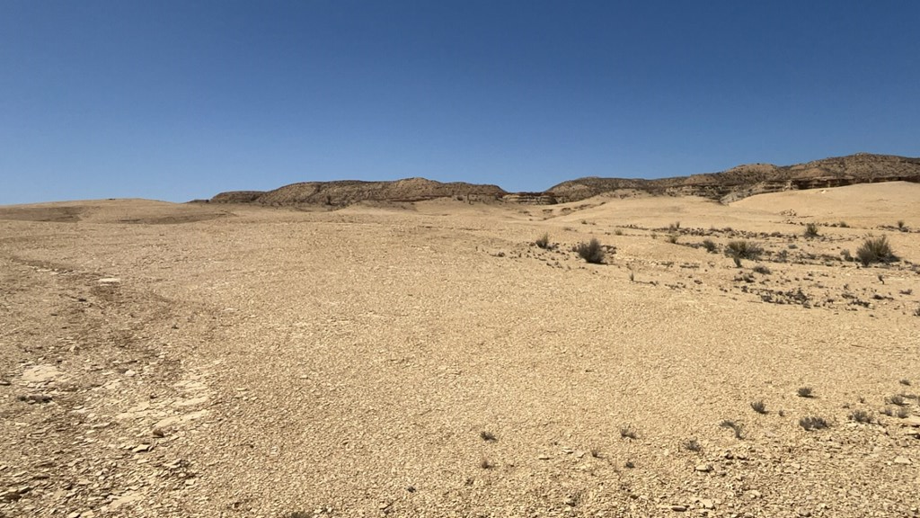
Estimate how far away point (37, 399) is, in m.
6.029
